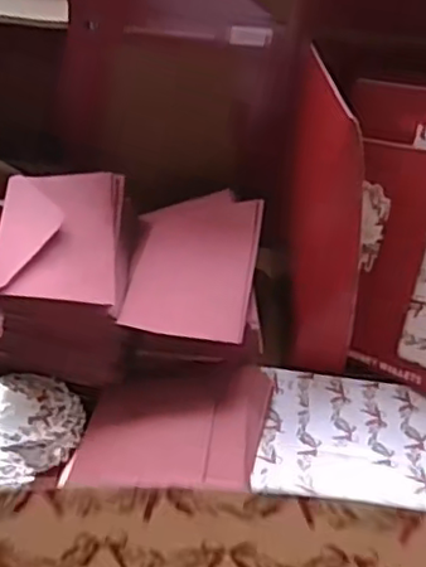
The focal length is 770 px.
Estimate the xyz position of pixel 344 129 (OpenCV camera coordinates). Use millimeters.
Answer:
(93, -109, 551)

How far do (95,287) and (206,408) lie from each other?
12.3 centimetres

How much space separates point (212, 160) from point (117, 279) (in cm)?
29.8

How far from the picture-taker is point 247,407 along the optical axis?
56.8 cm

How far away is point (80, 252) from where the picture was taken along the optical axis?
60.8cm

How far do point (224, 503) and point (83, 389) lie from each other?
0.363 m

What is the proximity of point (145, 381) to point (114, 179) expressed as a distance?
0.190m

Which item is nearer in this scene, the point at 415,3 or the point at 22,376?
the point at 22,376

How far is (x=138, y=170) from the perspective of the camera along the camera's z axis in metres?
0.837

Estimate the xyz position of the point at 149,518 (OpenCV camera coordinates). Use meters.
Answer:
(-0.022, 0.082, 0.267)

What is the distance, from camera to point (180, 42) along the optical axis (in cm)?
76.3

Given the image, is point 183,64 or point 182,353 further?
point 183,64

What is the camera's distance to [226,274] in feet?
2.032

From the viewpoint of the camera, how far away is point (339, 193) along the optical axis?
0.574 meters

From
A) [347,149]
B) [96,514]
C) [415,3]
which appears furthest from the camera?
[415,3]

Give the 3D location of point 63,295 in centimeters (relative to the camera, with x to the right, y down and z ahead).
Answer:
(-11.1, 0.9, 57.0)

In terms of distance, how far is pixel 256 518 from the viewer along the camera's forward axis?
0.863 ft

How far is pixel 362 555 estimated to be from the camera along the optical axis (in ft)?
0.871

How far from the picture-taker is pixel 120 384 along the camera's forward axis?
610 millimetres

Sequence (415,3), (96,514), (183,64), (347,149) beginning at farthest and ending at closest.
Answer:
1. (183,64)
2. (415,3)
3. (347,149)
4. (96,514)

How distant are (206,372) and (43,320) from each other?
13.3 centimetres

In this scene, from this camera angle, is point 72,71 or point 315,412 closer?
point 315,412

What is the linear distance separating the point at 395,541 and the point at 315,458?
29.3 centimetres
